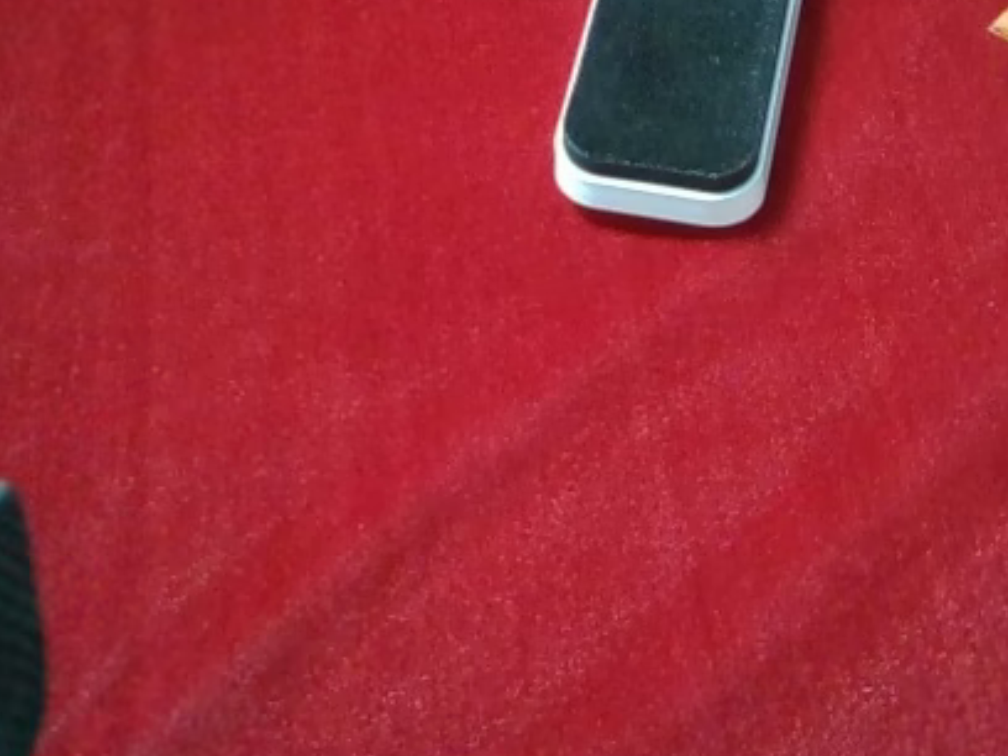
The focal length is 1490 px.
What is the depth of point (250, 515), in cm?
38.2
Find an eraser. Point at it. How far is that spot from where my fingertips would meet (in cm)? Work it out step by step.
Where the fingertips would meet: at (637, 574), depth ≈ 12.4 cm
Eraser: at (688, 28), depth ≈ 42.2 cm
Forward = object depth − fingertip depth = 42.2 − 12.4 = 29.8 cm
Right of the fingertips ≈ 2.2 cm
Down from the fingertips ≈ -8.1 cm
Distance = √(forward² + right² + down²) = √(29.8² + 2.2² + (-8.1)²) = 31.0 cm
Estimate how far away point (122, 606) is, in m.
0.371
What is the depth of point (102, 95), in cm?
45.7
